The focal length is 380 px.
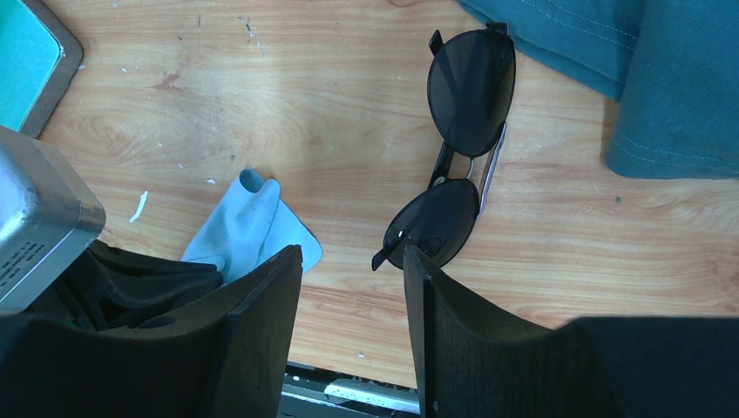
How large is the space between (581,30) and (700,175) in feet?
0.293

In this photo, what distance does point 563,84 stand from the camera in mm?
193

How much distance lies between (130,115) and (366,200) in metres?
0.181

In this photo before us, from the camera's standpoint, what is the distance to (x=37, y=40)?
0.865 feet

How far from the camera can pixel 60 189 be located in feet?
0.350

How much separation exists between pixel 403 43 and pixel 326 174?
0.295 feet

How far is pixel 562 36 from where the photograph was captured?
18.2cm

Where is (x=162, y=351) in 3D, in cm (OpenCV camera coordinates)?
(-2.7, 1.9, 5.0)

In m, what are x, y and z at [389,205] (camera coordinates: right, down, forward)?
(0.014, -0.001, 0.234)

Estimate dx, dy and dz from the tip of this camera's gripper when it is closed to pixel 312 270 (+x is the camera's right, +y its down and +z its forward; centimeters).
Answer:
(-3.1, 2.5, 11.2)

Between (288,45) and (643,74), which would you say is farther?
(288,45)

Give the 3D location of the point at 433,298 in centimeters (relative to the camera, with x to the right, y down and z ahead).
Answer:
(1.6, 2.2, 9.1)

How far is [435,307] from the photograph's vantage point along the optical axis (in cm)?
8.6

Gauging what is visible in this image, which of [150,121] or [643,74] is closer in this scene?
[643,74]

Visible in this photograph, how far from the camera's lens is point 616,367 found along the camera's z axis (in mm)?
31

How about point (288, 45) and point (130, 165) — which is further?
point (130, 165)

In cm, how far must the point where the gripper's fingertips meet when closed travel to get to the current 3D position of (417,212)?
6.1

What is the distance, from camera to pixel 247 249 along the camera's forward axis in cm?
26.4

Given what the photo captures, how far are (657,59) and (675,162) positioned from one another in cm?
5.0

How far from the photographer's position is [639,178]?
19.6 centimetres

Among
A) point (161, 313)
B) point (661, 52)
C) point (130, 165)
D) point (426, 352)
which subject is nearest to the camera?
point (426, 352)

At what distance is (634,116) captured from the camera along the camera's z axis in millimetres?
167

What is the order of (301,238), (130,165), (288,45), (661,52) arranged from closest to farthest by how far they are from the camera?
(661,52)
(288,45)
(301,238)
(130,165)

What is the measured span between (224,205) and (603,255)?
0.240 meters

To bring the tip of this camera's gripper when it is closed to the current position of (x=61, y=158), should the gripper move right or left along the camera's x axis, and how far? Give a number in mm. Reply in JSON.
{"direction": "left", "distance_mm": 93}

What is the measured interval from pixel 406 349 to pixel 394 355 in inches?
0.42

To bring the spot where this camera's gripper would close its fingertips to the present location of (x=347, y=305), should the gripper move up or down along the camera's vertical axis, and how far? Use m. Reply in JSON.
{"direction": "down", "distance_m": 0.049}
